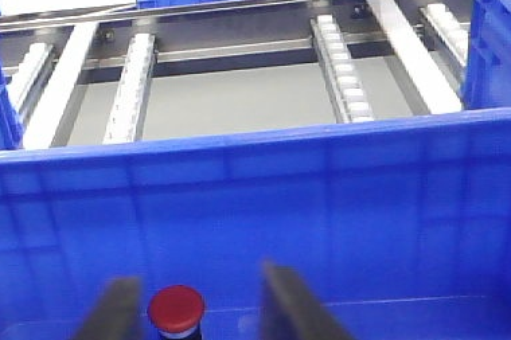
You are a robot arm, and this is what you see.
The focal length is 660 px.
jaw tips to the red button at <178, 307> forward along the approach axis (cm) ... 28
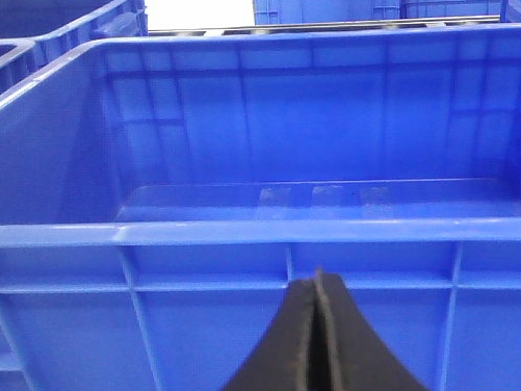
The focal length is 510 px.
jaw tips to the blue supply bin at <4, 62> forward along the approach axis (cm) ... 35
